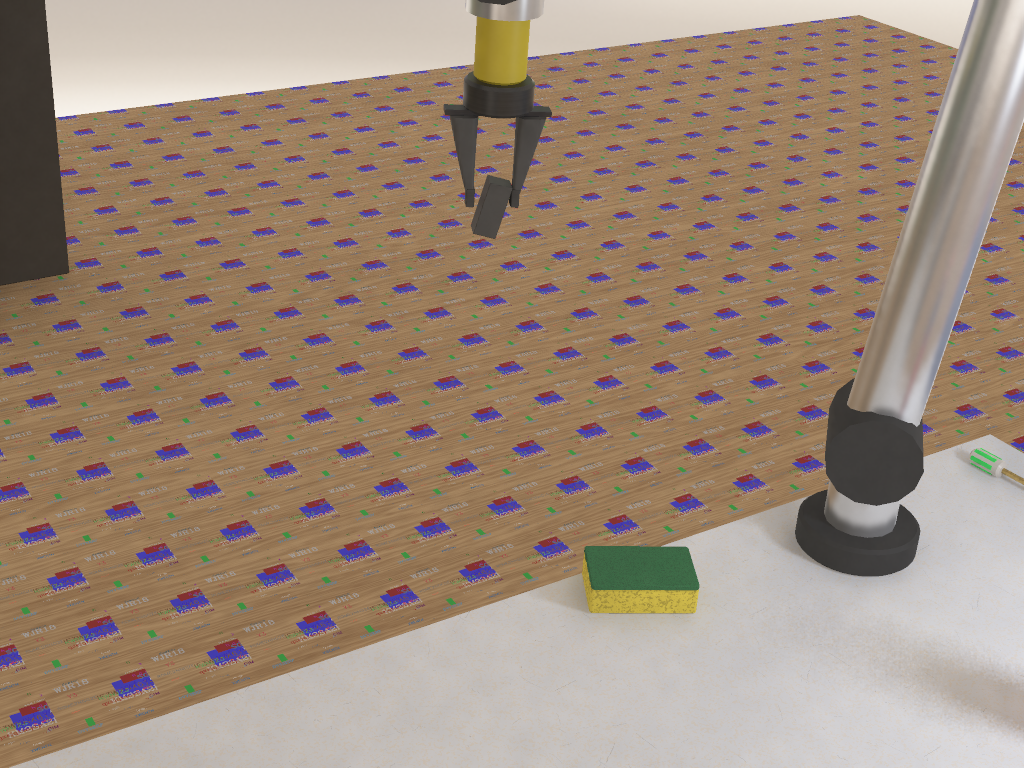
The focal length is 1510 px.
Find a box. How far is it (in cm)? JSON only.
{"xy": [491, 206], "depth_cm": 161.1}
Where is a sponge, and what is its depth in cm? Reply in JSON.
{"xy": [640, 579], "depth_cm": 156.3}
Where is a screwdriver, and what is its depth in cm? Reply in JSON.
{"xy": [991, 464], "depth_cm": 185.2}
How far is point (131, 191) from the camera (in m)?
4.875
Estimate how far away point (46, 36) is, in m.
3.971
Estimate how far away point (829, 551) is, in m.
1.652
